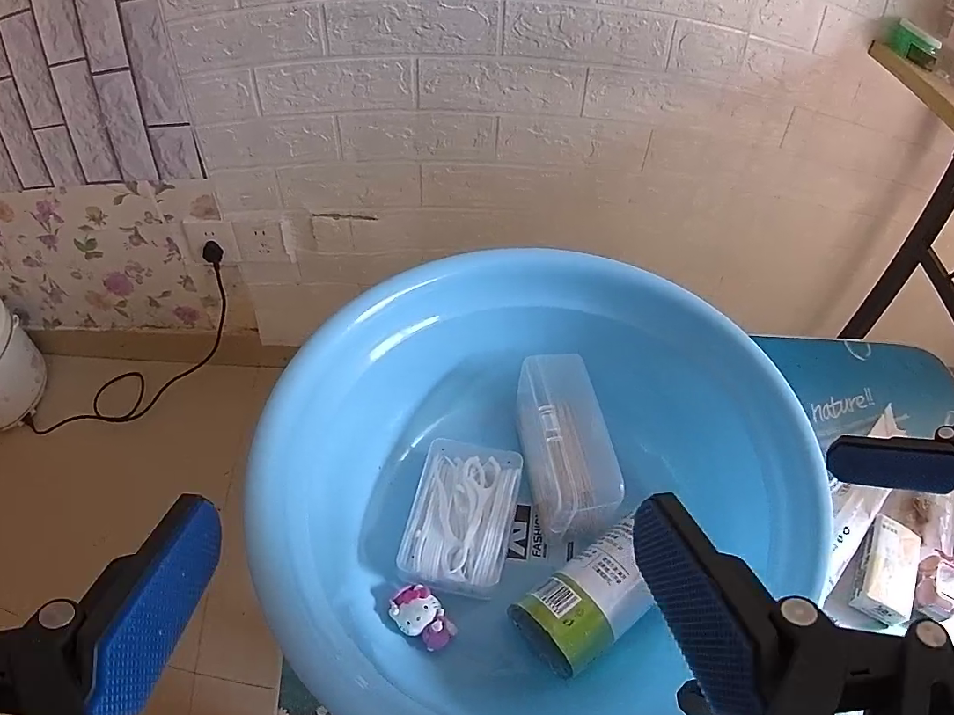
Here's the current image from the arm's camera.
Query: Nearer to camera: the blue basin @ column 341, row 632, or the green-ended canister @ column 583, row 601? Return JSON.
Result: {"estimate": "blue basin"}
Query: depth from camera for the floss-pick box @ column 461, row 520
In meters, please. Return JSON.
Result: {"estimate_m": 0.264}
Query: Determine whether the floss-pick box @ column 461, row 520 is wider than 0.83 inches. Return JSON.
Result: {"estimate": true}
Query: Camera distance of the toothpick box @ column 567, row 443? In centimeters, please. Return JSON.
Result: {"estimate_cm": 24.7}
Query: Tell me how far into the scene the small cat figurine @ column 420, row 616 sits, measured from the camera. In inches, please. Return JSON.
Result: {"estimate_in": 9.2}
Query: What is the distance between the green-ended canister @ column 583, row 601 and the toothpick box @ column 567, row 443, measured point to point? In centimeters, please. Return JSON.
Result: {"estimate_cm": 7.5}
